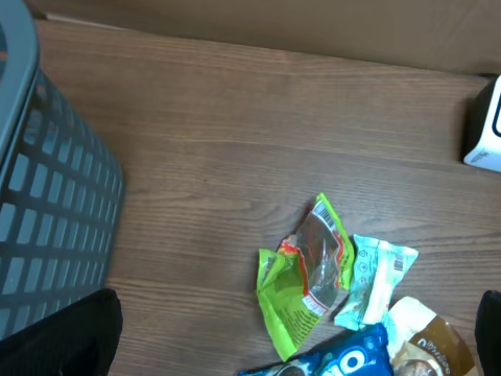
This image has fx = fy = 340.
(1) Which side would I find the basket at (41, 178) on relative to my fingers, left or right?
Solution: left
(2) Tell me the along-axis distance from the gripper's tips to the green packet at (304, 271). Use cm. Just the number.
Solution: 25.4
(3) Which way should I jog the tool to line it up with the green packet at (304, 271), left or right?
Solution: right
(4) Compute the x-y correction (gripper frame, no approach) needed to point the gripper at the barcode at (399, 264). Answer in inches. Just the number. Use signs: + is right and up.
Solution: [+5.4, -8.3]
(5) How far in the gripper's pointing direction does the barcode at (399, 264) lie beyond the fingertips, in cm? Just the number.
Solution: 28.5
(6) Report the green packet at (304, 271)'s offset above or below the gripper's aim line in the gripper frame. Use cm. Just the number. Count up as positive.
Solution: -19.7
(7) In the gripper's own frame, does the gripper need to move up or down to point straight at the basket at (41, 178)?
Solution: down
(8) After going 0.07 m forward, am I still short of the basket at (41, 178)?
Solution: Yes.
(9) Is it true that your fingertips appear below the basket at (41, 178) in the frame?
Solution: Yes.
